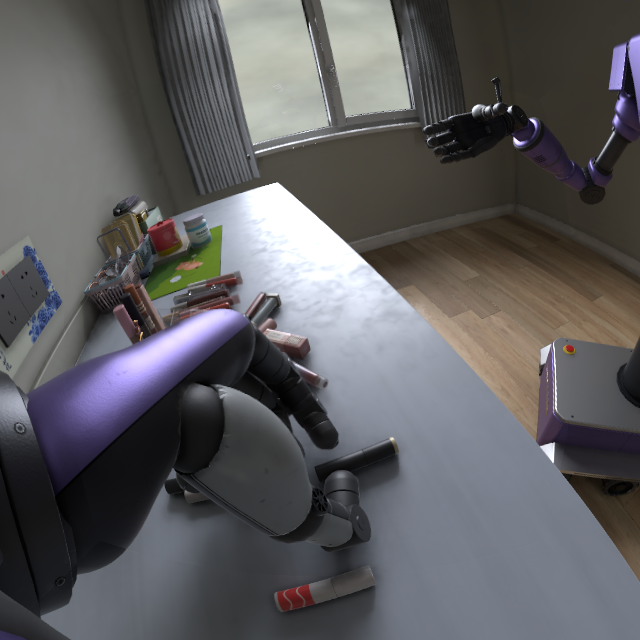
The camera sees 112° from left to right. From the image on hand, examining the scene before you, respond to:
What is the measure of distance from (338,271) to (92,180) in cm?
80.8

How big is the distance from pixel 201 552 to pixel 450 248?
2323 mm

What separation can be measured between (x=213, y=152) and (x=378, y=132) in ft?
3.546

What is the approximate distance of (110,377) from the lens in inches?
3.62

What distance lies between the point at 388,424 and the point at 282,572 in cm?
16.6

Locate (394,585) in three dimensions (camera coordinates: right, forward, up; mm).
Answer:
(54, 176, -191)

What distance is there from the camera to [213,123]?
60.89 inches

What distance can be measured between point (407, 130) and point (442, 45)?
71.6 centimetres

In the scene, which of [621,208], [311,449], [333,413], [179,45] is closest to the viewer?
[311,449]

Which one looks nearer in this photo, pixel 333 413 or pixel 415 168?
pixel 333 413

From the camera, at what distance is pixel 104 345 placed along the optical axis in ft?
1.726

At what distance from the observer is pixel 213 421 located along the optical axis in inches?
4.64

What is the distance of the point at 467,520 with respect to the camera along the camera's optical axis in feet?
0.666

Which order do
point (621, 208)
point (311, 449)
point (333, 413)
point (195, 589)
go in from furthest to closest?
1. point (621, 208)
2. point (333, 413)
3. point (311, 449)
4. point (195, 589)

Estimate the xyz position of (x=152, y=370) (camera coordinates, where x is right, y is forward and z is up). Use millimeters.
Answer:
(-62, 108, -19)

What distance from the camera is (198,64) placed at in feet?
4.361

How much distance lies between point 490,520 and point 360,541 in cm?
10.8

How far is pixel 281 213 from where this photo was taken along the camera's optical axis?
0.932m

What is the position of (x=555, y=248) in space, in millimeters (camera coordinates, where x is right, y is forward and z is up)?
(1731, 1926, 526)

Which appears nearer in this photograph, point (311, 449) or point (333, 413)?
point (311, 449)

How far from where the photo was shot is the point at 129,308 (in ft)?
1.014

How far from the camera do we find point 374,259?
2.232 metres

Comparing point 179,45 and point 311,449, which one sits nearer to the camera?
point 311,449
